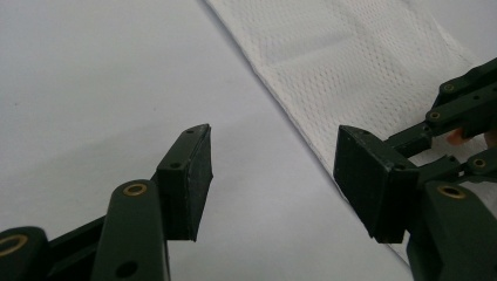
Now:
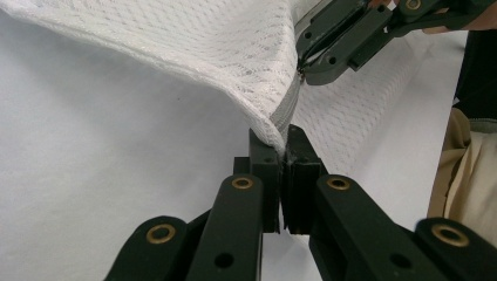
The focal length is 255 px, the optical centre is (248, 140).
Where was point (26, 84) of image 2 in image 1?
[237, 112]
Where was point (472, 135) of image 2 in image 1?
out of view
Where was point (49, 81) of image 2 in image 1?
[249, 113]
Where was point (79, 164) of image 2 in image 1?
[256, 169]
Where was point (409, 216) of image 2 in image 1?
out of view
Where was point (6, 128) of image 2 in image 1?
[224, 135]
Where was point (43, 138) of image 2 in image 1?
[241, 147]
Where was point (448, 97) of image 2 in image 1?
out of view
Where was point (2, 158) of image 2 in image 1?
[220, 152]
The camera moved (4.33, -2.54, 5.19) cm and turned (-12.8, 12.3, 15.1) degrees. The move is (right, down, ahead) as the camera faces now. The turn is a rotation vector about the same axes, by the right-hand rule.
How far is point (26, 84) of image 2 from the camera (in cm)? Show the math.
Same point in image 1: (237, 112)
Lens distortion: small
Without the rotation = (237, 112) rotated by (12.8, -12.3, -15.1) degrees = (164, 62)
Shift in x = 164 − 26 = 138 px
Pixels from centre = 164 − 248 = -84 px
Depth = (focal length × move right − pixels from centre × move ahead) ÷ shift = (255 × 4.33 − (-84) × 5.19) ÷ 138 = (1104.15 − (-435.96)) ÷ 138 = 1540.11 ÷ 138 = 11.2 cm
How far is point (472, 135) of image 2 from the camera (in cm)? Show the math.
Same point in image 1: out of view, so can't triangulate
Estimated depth ≈ 30.5 cm
